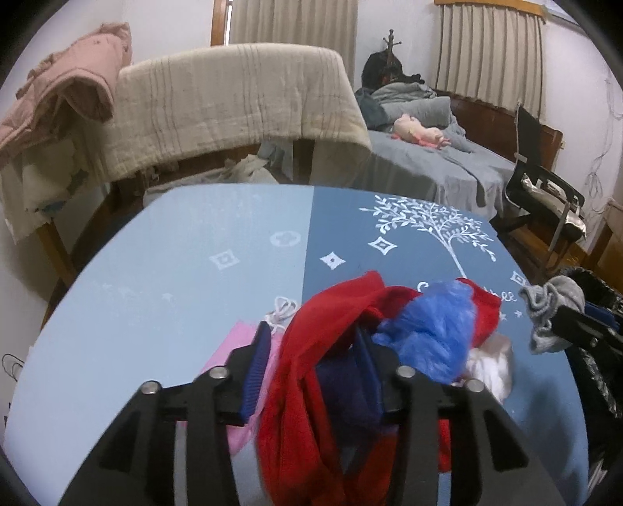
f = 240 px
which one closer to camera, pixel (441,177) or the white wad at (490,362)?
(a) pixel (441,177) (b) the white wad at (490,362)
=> b
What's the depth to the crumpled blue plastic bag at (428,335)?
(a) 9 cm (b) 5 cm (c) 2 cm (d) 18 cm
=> a
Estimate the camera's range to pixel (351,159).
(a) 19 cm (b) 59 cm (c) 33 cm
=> b
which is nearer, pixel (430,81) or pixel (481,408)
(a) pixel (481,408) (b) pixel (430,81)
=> a
